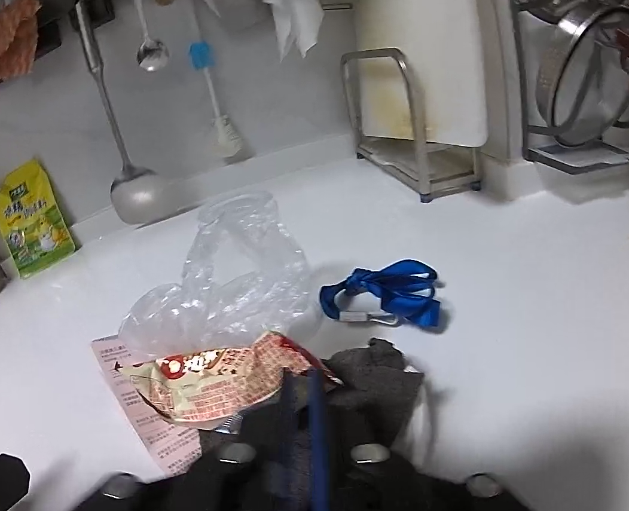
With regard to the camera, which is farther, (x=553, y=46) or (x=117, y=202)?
(x=117, y=202)

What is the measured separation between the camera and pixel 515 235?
304 millimetres

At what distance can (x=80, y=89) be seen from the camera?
1.412 feet

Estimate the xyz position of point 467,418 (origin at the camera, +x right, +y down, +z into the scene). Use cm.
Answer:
(8.1, 8.2, 16.6)

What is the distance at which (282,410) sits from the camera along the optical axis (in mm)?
98

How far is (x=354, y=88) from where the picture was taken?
50.8 cm

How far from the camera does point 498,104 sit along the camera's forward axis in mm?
329

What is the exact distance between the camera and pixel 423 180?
37.9 centimetres

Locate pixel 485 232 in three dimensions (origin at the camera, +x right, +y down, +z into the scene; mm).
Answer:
(159, -24, 316)

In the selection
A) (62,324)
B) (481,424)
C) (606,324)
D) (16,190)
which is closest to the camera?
(481,424)

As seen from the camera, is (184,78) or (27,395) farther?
(184,78)

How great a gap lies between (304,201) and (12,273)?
1.782ft

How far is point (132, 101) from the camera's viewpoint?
461mm

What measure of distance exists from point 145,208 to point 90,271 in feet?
0.392

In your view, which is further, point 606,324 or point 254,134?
point 254,134

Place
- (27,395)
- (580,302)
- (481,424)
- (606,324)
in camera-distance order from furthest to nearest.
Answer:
(27,395)
(580,302)
(606,324)
(481,424)

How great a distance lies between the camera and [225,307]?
0.601 ft

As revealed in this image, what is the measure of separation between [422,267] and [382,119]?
0.897 feet

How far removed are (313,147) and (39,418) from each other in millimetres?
510

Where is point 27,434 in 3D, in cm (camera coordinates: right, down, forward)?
(-22.7, 13.4, 19.7)

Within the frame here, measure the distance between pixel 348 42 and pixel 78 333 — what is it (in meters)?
0.524

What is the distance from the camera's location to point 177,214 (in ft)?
1.725

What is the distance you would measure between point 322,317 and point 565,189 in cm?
34.2
